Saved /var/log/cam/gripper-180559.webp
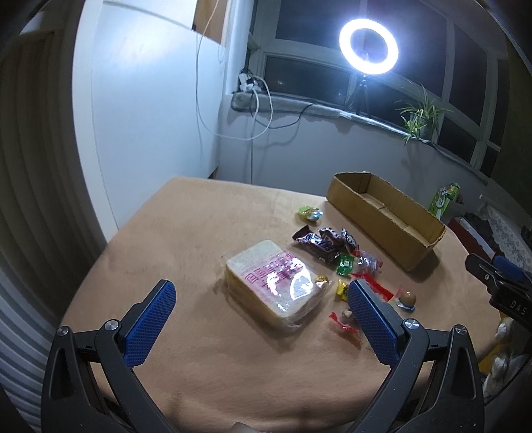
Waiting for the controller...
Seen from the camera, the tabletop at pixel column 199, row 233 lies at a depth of 31.5cm.
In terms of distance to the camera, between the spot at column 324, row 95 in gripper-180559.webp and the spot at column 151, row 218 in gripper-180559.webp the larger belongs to the spot at column 324, row 95 in gripper-180559.webp.
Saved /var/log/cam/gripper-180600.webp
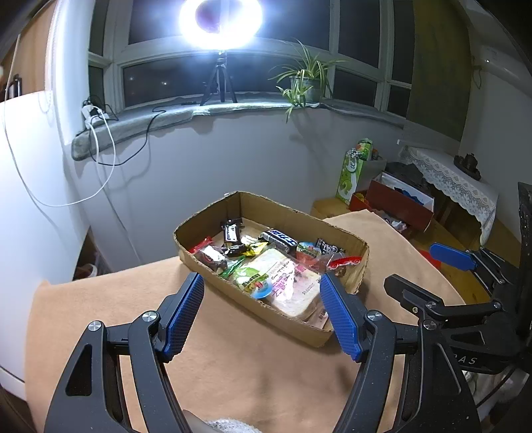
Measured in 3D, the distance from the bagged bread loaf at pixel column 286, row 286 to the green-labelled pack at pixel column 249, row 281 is 4.5cm.
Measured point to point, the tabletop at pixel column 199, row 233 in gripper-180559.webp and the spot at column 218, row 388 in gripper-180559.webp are 22.9cm apart.
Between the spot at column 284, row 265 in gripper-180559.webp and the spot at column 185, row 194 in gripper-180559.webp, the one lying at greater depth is the spot at column 185, row 194 in gripper-180559.webp.
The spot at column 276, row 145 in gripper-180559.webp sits 78.9cm from the camera.
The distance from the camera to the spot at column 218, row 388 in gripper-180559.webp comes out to 14.1cm.
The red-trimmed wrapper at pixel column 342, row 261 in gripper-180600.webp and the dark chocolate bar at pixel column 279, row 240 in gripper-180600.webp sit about 11.4cm from each other.
